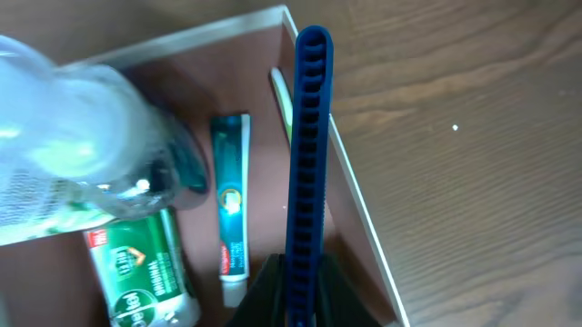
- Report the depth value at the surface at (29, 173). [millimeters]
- Around 121 mm.
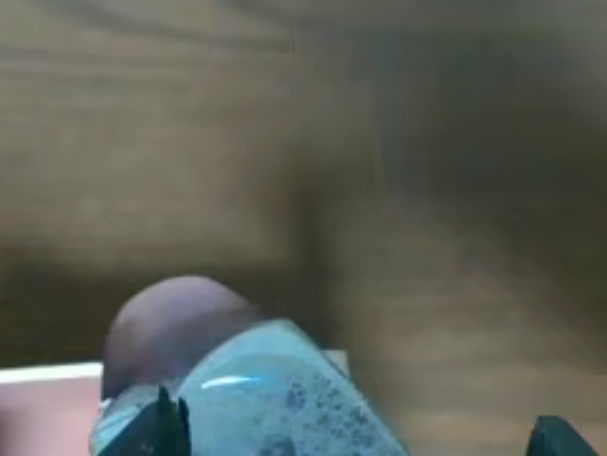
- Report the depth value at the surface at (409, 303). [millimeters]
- Around 357 mm.
